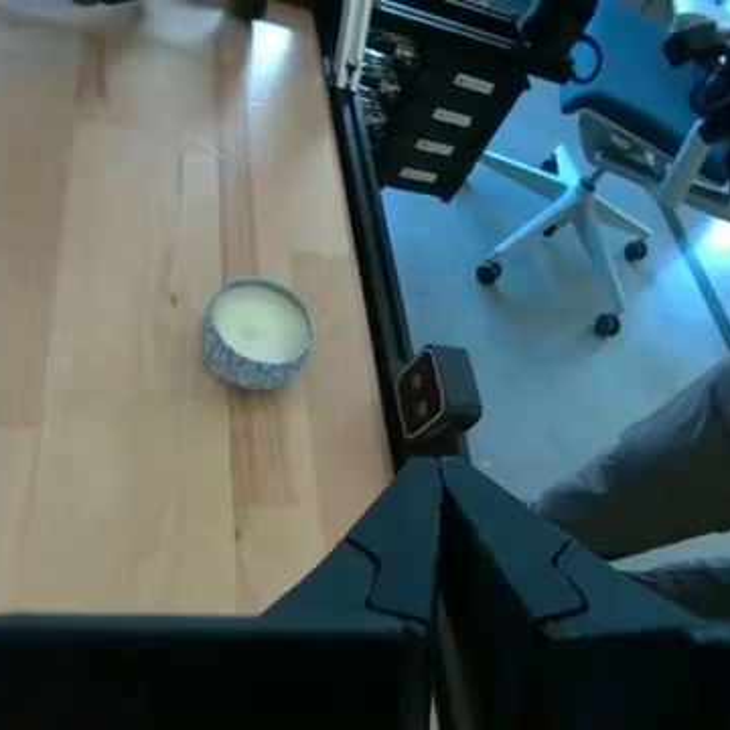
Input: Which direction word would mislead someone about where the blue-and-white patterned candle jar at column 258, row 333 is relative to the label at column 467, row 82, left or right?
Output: Right.
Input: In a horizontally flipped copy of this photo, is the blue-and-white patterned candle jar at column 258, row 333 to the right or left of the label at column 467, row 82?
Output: Right.
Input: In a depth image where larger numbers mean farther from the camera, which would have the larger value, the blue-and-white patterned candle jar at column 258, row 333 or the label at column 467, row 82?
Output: The label.
